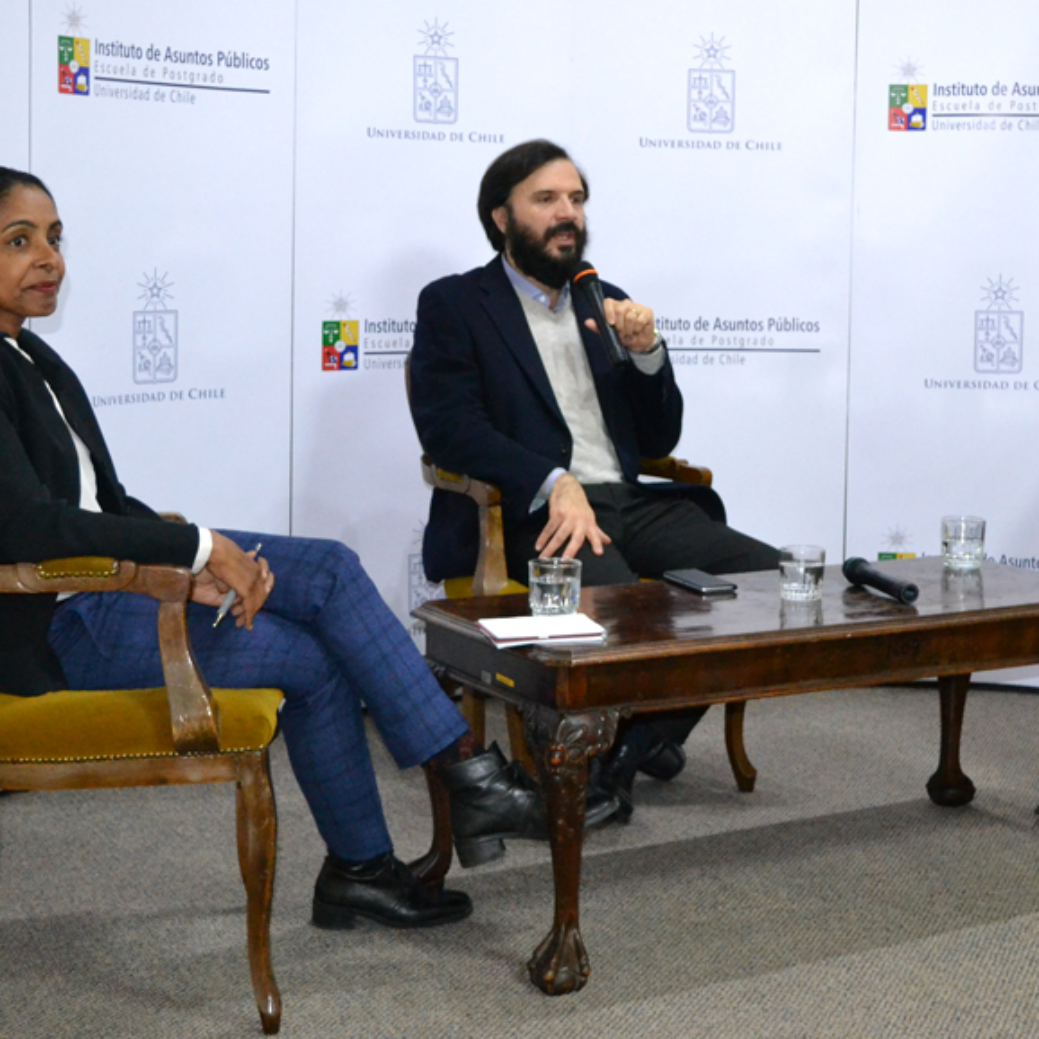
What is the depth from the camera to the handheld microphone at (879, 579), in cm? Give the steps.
Edge pixels: (843, 563), (916, 600)
Physical size across the view ≈ 15.7 cm
Size in pixels = √((916 - 843)² + (600 - 563)²) = 82 px
Focal length ≈ 1610 px
Distance from the camera = focal length × physical size / size in pixels = 1610 × 15.7 / 82 = 308.3 cm
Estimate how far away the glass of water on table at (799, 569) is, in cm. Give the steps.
Edge pixels: (802, 544), (802, 602)
Physical size across the view ≈ 10.7 cm
Size in pixels = 602 - 544 = 58 px
Distance from the camera = focal length × physical size / size in pixels = 1610 × 10.7 / 58 = 297.0 cm
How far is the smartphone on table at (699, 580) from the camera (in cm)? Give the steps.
Edge pixels: (665, 571), (734, 594)
Physical size across the view ≈ 14.3 cm
Size in pixels = √((734 - 665)² + (594 - 571)²) = 73 px
Distance from the camera = focal length × physical size / size in pixels = 1610 × 14.3 / 73 = 315.4 cm
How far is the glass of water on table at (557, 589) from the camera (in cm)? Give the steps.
Edge pixels: (554, 557), (554, 615)
Physical size across the view ≈ 10.0 cm
Size in pixels = 615 - 557 = 58 px
Distance from the camera = focal length × physical size / size in pixels = 1610 × 10.0 / 58 = 277.6 cm
